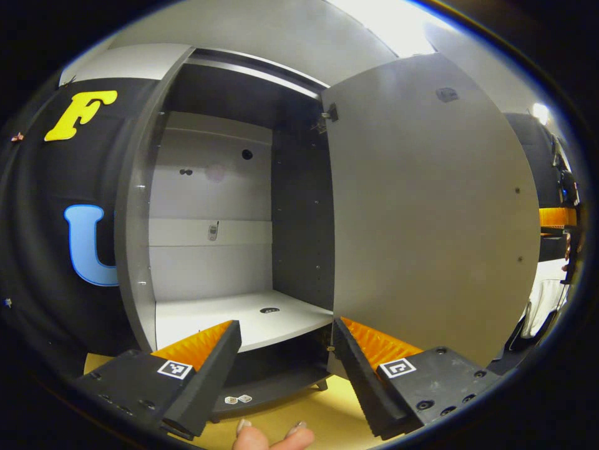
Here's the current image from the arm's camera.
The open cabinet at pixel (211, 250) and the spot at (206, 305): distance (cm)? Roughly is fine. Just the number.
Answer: 17
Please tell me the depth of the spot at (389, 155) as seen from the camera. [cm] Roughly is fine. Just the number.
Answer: 30
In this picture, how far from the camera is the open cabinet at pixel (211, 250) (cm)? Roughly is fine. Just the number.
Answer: 51
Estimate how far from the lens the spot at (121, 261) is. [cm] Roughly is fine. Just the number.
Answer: 15
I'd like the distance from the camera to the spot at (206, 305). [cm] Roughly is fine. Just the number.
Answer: 43
